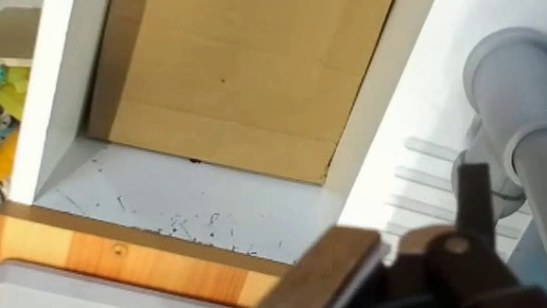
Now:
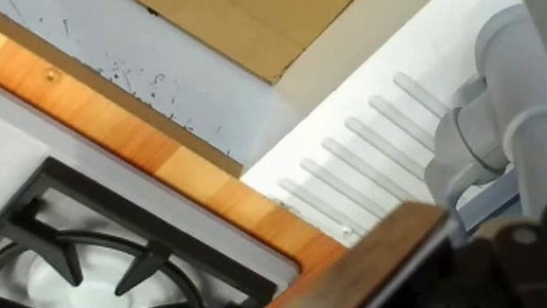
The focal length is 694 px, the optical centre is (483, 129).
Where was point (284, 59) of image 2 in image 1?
[322, 158]
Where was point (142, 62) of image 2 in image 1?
[196, 208]
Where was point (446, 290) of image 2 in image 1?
on the gripper
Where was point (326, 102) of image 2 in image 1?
[356, 188]
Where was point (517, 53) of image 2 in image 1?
[495, 82]
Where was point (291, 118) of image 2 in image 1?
[336, 212]
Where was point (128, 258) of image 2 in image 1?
out of view
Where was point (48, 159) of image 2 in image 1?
out of view
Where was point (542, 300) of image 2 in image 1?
on the gripper
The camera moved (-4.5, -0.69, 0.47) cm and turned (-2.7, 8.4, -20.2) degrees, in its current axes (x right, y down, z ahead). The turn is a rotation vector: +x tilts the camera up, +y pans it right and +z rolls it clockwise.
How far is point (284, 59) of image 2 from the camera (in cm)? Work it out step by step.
Match in image 1: (322, 158)
Lens distortion: small
Corrected for the turn = (322, 158) rotated by (2.7, -8.4, 20.2) degrees = (218, 48)
Parallax in x = 218 - 284 = -66 px
Pixels from centre = 218 - 483 = -265 px
Depth = (focal length * move right - pixels from centre * move ahead) / parallax = (694 * (-4.5) - (-265) * 0.47) / (-66) = (-3123 - (-124.55)) / (-66) = -2998.45 / (-66) = 45.4 cm
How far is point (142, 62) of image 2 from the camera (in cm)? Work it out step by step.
Match in image 1: (196, 208)
Lens distortion: small
Corrected for the turn = (196, 208) rotated by (2.7, -8.4, 20.2) degrees = (66, 50)
Parallax in x = 66 - 142 = -76 px
Pixels from centre = 66 - 483 = -417 px
Depth = (focal length * move right - pixels from centre * move ahead) / parallax = (694 * (-4.5) - (-417) * 0.47) / (-76) = (-3123 - (-195.99)) / (-76) = -2927.01 / (-76) = 38.5 cm
